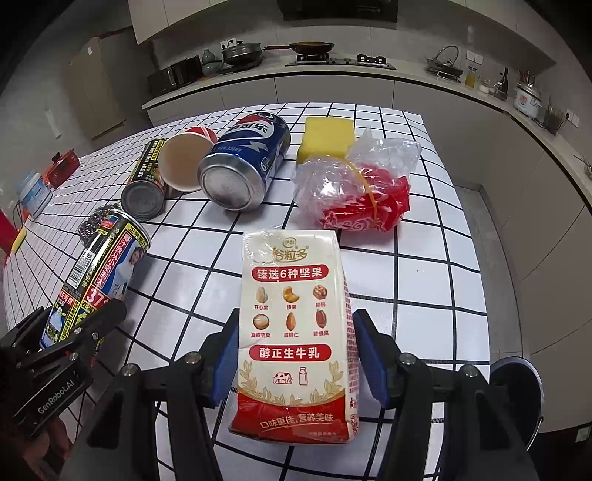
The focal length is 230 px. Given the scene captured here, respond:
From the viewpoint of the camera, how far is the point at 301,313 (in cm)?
10.1

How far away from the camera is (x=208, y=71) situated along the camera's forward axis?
140.4 centimetres

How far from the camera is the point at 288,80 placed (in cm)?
117.1

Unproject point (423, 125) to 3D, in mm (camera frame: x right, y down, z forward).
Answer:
(223, -231, 313)

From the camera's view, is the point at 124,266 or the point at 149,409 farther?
the point at 124,266

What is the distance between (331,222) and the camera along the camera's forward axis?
0.154 metres

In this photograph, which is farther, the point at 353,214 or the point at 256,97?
the point at 256,97

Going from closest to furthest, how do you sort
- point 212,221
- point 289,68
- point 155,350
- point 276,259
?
1. point 276,259
2. point 155,350
3. point 212,221
4. point 289,68

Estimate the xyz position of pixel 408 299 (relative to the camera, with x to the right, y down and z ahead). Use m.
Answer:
(0.075, 0.030, 0.141)

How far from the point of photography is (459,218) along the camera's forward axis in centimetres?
18.2

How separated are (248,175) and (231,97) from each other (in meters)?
1.667

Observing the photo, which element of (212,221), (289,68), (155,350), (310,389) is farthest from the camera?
(289,68)

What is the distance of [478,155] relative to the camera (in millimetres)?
1178

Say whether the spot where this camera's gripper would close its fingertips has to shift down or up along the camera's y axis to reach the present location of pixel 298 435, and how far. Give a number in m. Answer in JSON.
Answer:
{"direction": "down", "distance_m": 0.037}

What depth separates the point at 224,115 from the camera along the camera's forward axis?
397 millimetres

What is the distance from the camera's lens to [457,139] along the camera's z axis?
45.62 inches

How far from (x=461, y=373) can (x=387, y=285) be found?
0.092 meters

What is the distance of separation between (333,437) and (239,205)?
179 mm

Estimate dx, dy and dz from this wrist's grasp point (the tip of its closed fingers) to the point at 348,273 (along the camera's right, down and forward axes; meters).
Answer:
(0.034, -0.024, 0.029)

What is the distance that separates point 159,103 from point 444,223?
228.4cm

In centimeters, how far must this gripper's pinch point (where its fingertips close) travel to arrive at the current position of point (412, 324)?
7.4

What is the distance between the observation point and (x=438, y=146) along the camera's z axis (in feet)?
4.173

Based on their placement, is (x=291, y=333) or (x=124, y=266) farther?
(x=124, y=266)

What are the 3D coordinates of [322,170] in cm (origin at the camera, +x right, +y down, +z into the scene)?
(1.6, -6.0, 15.2)

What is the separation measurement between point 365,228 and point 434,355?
10.2 cm

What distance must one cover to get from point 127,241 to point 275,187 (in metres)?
0.148

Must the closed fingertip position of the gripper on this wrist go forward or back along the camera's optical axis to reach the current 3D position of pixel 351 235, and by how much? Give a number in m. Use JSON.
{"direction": "forward", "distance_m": 0.048}
